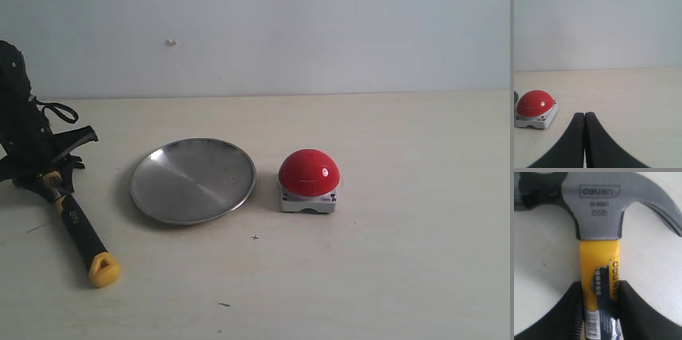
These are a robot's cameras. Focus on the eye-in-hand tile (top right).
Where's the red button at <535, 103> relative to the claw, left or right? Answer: left
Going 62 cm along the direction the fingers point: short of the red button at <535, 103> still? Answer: no
